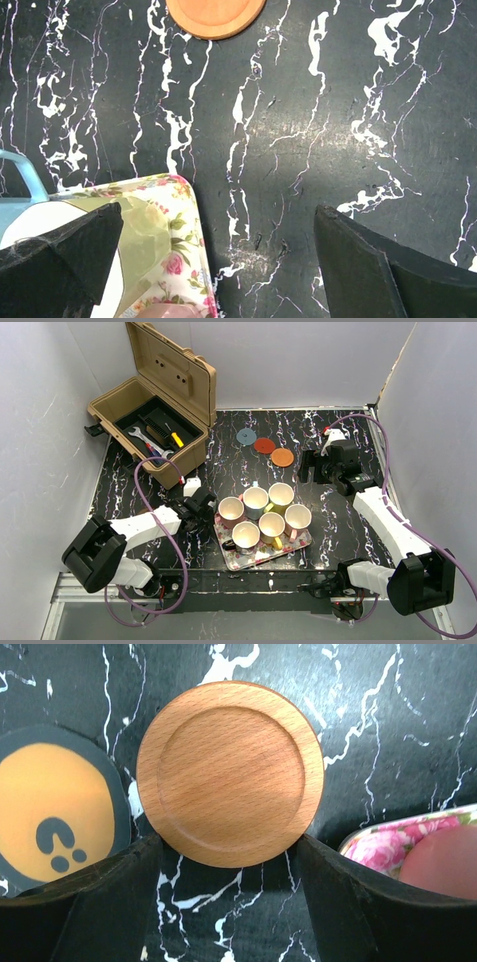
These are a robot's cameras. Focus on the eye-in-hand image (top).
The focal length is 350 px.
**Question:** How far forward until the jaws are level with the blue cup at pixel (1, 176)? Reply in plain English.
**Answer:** 0.134 m forward.

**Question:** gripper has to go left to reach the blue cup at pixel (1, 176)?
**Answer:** yes

